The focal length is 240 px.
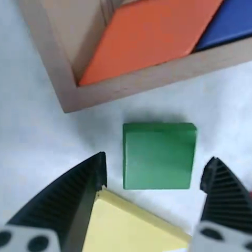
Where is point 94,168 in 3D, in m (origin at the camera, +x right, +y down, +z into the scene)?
(-0.015, 0.020, 0.111)

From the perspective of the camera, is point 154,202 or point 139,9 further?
point 154,202

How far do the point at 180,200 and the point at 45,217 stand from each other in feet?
0.264

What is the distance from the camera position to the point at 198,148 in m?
0.125

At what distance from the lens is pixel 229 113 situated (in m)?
0.119

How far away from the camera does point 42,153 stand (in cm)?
12.1

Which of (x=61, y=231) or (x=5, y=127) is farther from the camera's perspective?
(x=5, y=127)

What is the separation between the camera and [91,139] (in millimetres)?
120

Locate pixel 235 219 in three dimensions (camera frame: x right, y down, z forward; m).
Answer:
(0.037, 0.032, 0.081)

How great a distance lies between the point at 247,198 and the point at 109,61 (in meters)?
0.076

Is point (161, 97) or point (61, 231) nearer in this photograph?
point (61, 231)

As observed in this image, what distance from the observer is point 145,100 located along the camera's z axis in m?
0.114

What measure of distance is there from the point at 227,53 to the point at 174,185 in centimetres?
6.5

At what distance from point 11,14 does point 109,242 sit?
0.126 meters

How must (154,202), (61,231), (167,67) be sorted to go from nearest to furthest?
(61,231) < (167,67) < (154,202)

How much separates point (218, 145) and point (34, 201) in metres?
0.092

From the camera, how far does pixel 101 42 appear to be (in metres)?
0.095

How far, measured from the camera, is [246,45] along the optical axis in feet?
0.331

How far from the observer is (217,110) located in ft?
0.389

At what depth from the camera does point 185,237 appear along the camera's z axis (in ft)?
0.462

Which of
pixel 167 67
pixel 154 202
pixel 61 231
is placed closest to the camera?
pixel 61 231

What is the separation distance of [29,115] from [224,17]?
96mm

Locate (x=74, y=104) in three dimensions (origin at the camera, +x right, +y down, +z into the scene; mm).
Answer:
(-23, -10, 105)
